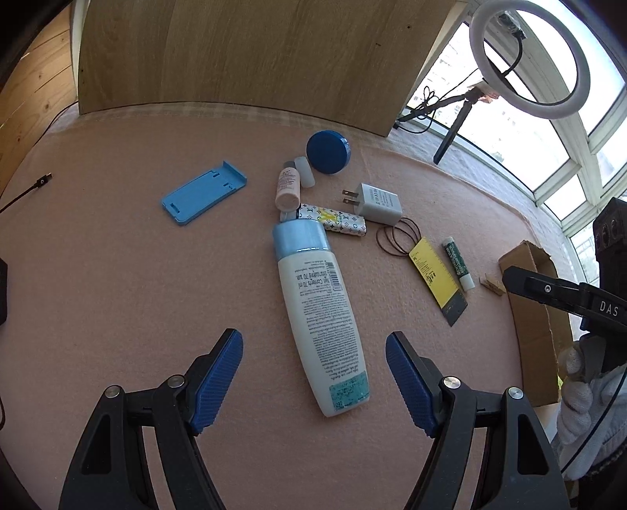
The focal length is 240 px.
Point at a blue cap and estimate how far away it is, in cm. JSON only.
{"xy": [294, 236], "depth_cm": 17.5}
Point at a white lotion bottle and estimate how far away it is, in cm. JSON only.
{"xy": [321, 316], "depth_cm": 15.4}
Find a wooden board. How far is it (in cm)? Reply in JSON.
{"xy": [347, 62], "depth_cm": 25.2}
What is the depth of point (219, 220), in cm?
19.1
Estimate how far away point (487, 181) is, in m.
0.498
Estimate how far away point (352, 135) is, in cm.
33.2
